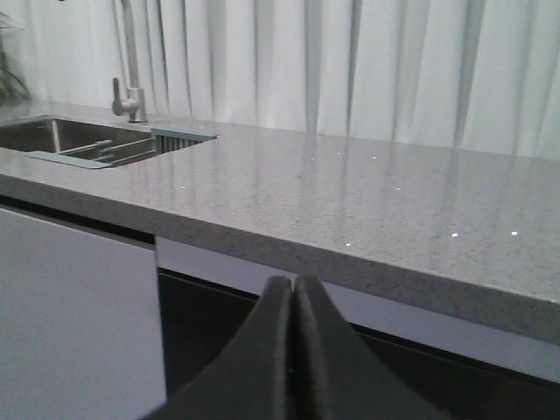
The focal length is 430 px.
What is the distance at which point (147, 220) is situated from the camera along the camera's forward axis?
60.5cm

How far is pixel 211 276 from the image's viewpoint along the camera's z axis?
58.5 cm

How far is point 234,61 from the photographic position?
1202 mm

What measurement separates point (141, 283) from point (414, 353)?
15.52 inches

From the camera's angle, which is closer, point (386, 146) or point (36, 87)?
point (386, 146)

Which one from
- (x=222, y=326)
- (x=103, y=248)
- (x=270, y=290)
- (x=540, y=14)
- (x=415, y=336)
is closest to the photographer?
(x=270, y=290)

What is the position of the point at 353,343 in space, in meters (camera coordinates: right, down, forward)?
(0.016, 0.029, 0.083)

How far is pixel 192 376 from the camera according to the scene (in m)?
0.653

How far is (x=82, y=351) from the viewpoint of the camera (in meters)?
0.758

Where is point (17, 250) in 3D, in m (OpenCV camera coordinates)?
(-0.438, 0.105, 0.762)

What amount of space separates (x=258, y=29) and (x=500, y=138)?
0.652 metres

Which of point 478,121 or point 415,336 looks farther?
point 478,121

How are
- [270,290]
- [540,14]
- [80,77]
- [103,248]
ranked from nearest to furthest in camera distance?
1. [270,290]
2. [103,248]
3. [540,14]
4. [80,77]

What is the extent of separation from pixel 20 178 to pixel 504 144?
3.076ft

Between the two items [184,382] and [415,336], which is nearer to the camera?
[415,336]

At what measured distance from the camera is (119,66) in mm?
1381

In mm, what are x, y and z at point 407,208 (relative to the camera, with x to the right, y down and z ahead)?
(188, 25, 590)

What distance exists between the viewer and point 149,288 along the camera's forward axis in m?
0.648

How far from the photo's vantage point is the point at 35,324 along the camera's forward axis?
0.800m

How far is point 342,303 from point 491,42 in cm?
69.8

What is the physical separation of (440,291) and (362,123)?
0.686 metres

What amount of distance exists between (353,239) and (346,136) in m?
0.604

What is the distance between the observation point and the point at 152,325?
66.9cm
